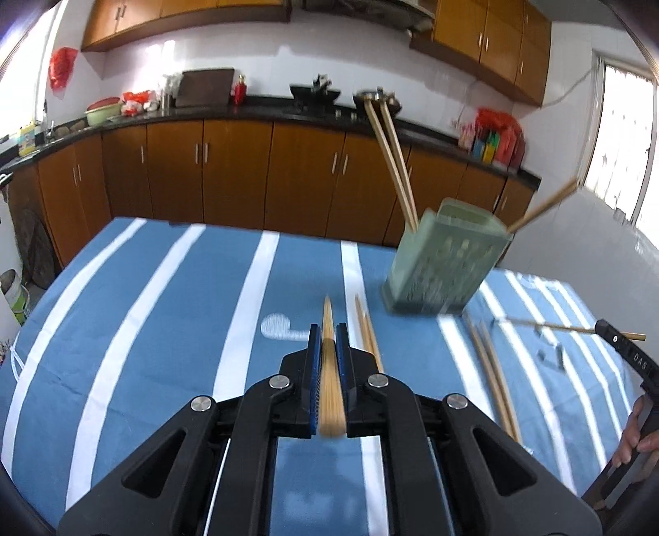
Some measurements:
<question>How distant is the perforated green plastic holder at [442, 266] from the spot at [324, 444]?</question>
<answer>0.23 metres</answer>
<question>How distant is the spot at [386, 222] from the spot at [212, 220]?</question>
<answer>1.08 metres</answer>
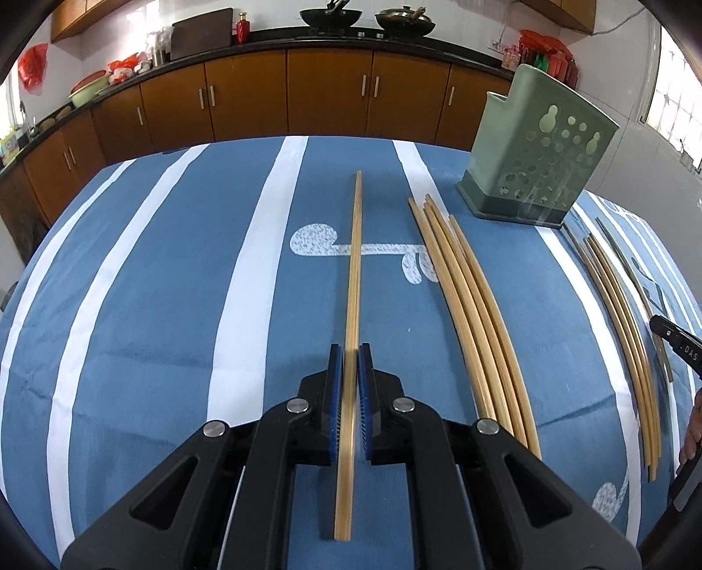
<question>How distant is the spot at [393, 177] from the straight chopsticks at [474, 316]?</question>
<answer>0.16 metres</answer>
<question>How distant is the spot at [268, 379] from the spot at [441, 137]?</question>
<answer>1.49 metres</answer>
